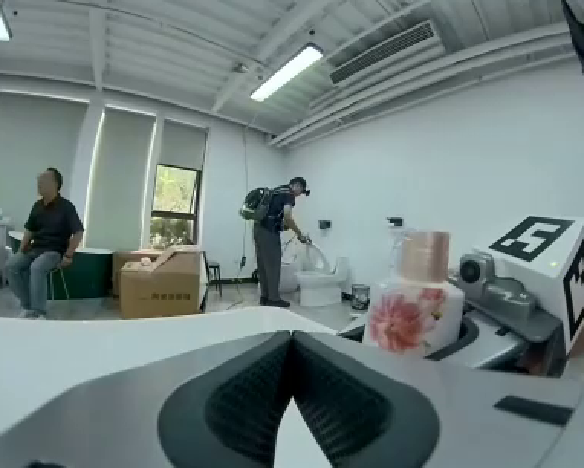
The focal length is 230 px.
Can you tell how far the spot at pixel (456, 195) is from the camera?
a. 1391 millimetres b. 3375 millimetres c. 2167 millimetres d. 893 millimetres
c. 2167 millimetres
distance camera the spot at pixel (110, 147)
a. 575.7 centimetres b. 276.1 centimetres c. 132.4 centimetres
b. 276.1 centimetres
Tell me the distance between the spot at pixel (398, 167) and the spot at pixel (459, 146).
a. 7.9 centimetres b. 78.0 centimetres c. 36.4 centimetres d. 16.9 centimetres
b. 78.0 centimetres
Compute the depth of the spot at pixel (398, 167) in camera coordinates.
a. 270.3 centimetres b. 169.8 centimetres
a. 270.3 centimetres
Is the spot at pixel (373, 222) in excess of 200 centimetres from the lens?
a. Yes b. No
a. Yes
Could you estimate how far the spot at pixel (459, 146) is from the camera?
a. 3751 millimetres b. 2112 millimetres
b. 2112 millimetres
